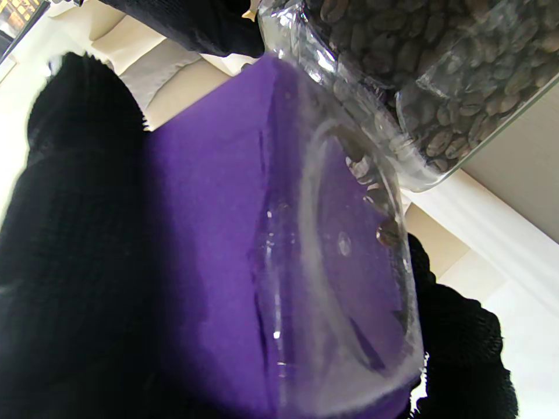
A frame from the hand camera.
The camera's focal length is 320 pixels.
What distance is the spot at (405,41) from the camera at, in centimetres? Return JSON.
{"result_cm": 10.8}
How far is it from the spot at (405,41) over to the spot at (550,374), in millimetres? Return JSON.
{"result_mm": 392}
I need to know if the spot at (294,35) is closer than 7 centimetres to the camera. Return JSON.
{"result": false}
